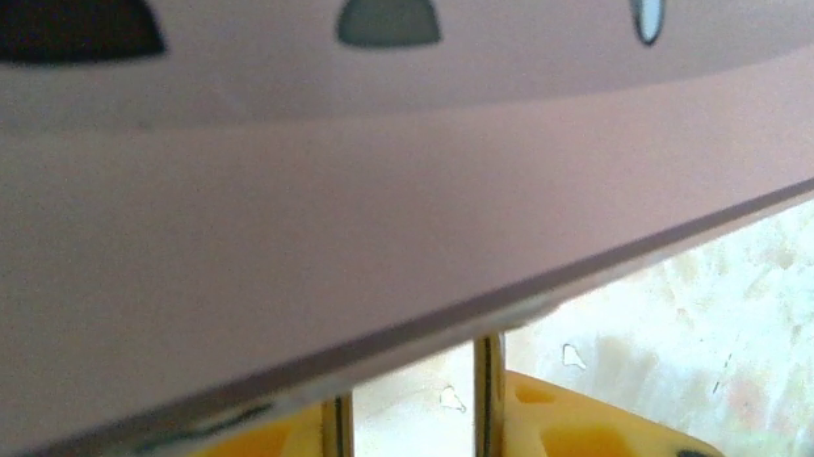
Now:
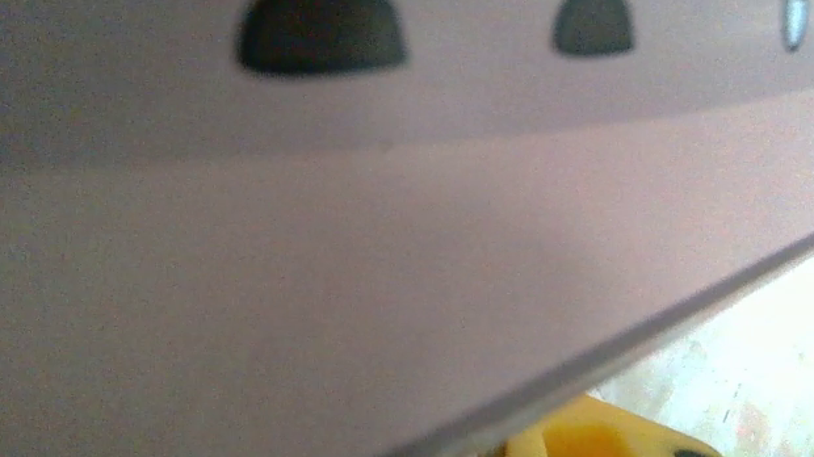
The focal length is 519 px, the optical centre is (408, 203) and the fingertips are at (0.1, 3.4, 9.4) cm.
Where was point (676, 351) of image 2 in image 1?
[660, 319]
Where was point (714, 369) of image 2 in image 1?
[703, 339]
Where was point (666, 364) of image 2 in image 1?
[649, 332]
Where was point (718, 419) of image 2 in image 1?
[708, 389]
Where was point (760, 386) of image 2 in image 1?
[751, 357]
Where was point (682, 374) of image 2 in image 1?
[666, 344]
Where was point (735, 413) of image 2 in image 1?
[726, 383]
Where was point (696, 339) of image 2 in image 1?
[682, 307]
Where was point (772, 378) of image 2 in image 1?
[765, 350]
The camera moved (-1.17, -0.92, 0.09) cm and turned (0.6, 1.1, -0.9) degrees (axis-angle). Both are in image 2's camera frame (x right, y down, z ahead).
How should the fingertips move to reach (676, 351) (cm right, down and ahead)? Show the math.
In image 1: (660, 319)
Lens distortion: small
Corrected for the turn = (660, 319) rotated by (-0.6, -1.1, 0.9) degrees = (647, 327)
Disparity in x = 647 − 676 = -29 px
Pixels from centre = 647 − 408 = 239 px
Depth = (focal length × move right − pixels from centre × move ahead) ÷ disparity = (519 × (-1.17) − 239 × 0.09) ÷ (-29) = (-607.23 − 21.51) ÷ (-29) = -628.74 ÷ (-29) = 21.7 cm
Right of the camera = (x − centre x) × depth ÷ focal length = (676 − 408) × 21.7 ÷ 519 = 11.2 cm
Down from the camera = (y − centre y) × depth ÷ focal length = (351 − 203) × 21.7 ÷ 519 = 6.2 cm
Offset = (right, down, depth) − fingertips = (11.2, 6.2, 21.7) − (0.1, 3.4, 9.4) = (11.1, 2.8, 12.3) cm
Between the fingers? no
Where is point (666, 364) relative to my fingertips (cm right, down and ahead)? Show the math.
In image 1: (649, 332)
Lens distortion: small
Corrected for the turn = (649, 332) rotated by (-0.6, -1.1, 0.9) degrees = (636, 340)
Disparity in x = 636 − 666 = -30 px
Pixels from centre = 636 − 408 = 228 px
Depth = (focal length × move right − pixels from centre × move ahead) ÷ disparity = (519 × (-1.17) − 228 × 0.09) ÷ (-30) = (-607.23 − 20.52) ÷ (-30) = -627.75 ÷ (-30) = 20.9 cm
Right of the camera = (x − centre x) × depth ÷ focal length = (666 − 408) × 20.9 ÷ 519 = 10.4 cm
Down from the camera = (y − centre y) × depth ÷ focal length = (364 − 203) × 20.9 ÷ 519 = 6.5 cm
Offset = (right, down, depth) − fingertips = (10.4, 6.5, 20.9) − (0.1, 3.4, 9.4) = (10.3, 3.1, 11.5) cm
Between the fingers? no
